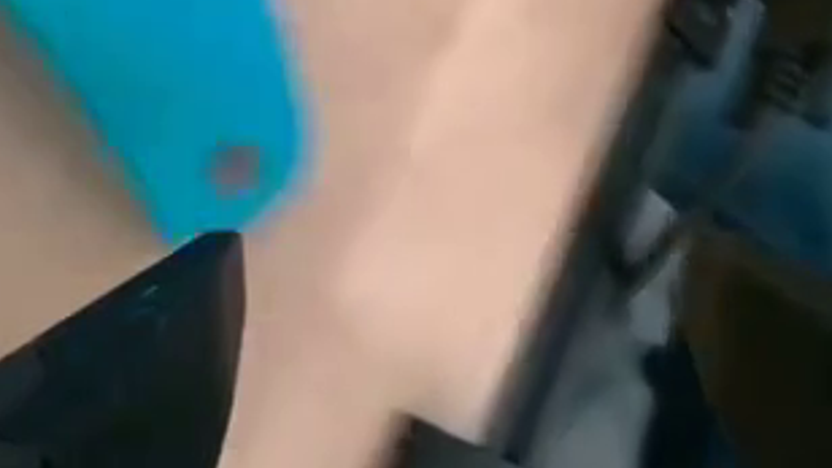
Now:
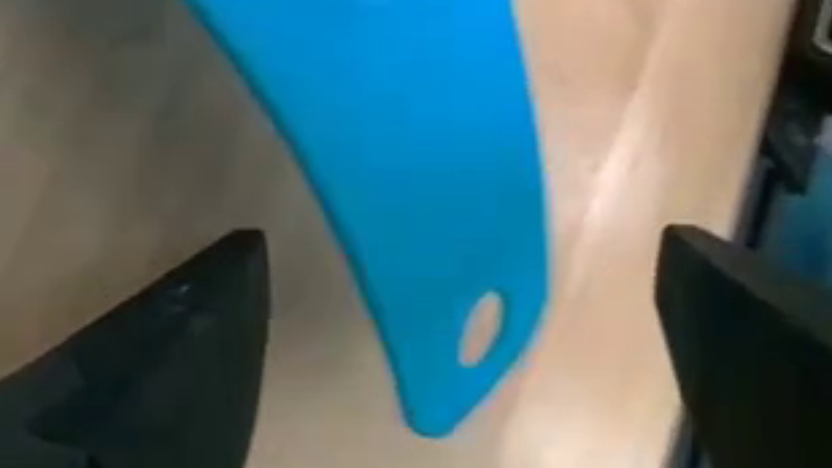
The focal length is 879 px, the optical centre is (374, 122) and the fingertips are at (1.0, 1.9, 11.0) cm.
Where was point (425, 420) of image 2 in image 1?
[173, 221]
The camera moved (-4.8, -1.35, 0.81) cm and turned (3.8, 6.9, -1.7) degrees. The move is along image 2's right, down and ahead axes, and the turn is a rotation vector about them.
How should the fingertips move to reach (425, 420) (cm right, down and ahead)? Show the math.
Same point in image 1: (173, 221)
Lens distortion: small
With the camera's turn undone = (173, 221) rotated by (-3.8, -6.9, 1.7) degrees = (51, 277)
Parallax in x = 51 - 425 = -374 px
Pixels from centre = 51 - 374 = -323 px
Depth = (focal length · move right - pixels from centre · move ahead) / parallax = (879 · (-4.8) - (-323) · 0.81) / (-374) = (-4219.2 - (-261.63)) / (-374) = -3957.57 / (-374) = 10.6 cm
Right of the camera = (x - centre x) · depth / focal length = (425 - 374) · 10.6 / 879 = 0.6 cm
Down from the camera = (y - centre y) · depth / focal length = (420 - 122) · 10.6 / 879 = 3.6 cm
Offset = (right, down, depth) - fingertips = (0.6, 3.6, 10.6) - (1.0, 1.9, 11.0) = (-0.4, 1.7, -0.4) cm
Between the fingers? maybe
